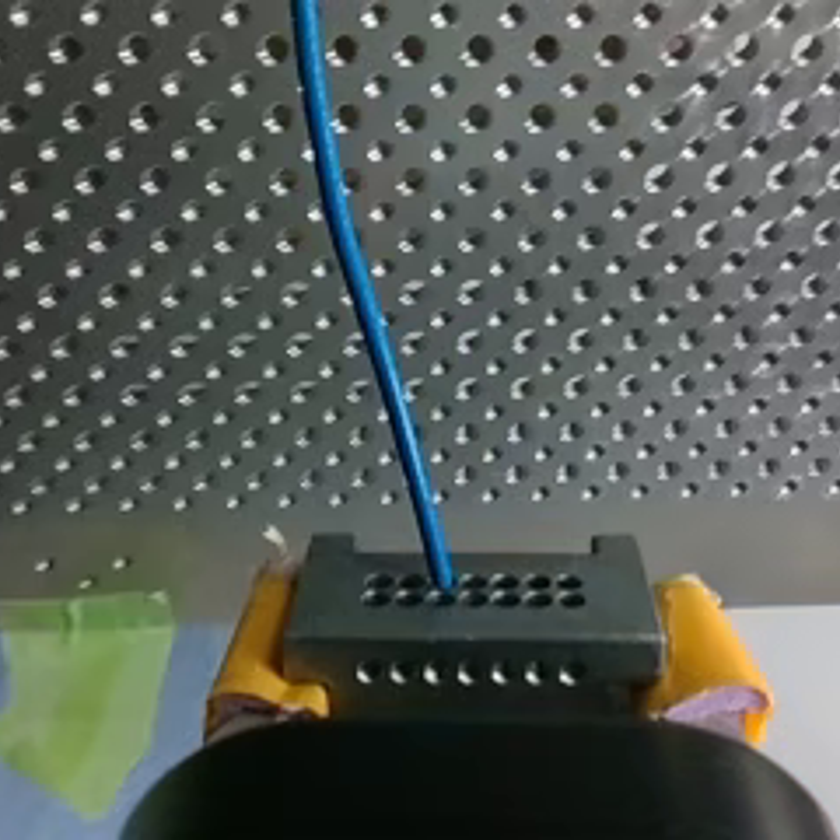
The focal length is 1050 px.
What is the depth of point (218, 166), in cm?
33.2
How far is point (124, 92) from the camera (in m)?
0.317
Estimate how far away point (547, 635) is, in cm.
11.4
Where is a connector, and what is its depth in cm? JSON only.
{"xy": [474, 614], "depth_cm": 11.7}
